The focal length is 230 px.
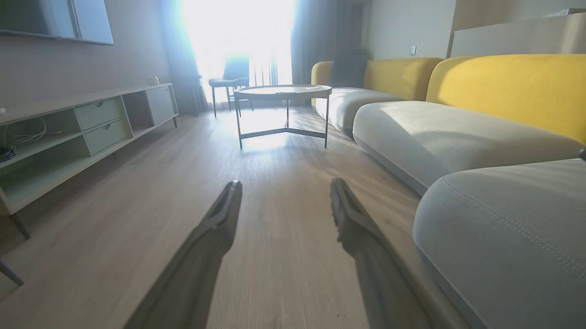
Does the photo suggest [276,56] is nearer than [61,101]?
No

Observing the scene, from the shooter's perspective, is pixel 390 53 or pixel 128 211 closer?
pixel 128 211

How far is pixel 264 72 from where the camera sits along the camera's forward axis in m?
3.762

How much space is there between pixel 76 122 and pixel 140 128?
0.704 meters

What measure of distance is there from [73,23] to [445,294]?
2621 millimetres

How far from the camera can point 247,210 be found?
1.080 m

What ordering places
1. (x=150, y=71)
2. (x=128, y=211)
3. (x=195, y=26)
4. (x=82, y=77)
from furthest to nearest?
1. (x=195, y=26)
2. (x=150, y=71)
3. (x=82, y=77)
4. (x=128, y=211)

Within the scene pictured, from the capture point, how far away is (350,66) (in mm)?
2914

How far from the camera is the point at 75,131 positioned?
1.229m

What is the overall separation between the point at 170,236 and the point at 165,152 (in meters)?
1.158

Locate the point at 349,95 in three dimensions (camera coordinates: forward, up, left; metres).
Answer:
(2.100, 0.578, -0.546)

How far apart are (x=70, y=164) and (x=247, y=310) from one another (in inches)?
52.86

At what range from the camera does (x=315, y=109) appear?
3.239m

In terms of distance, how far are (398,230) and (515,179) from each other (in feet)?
1.545

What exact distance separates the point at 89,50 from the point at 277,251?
7.306 feet

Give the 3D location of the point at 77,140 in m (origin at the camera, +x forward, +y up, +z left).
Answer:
(1.257, 0.095, 1.242)

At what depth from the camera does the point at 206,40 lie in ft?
11.126

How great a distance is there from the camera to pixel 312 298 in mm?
652

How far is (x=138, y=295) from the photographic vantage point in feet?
2.175

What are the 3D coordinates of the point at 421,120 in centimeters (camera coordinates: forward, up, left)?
(111.6, 18.2, -65.7)

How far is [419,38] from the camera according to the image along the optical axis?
227.7cm

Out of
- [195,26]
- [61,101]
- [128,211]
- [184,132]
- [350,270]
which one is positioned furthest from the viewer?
[195,26]

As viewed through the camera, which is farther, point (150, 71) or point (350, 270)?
point (150, 71)
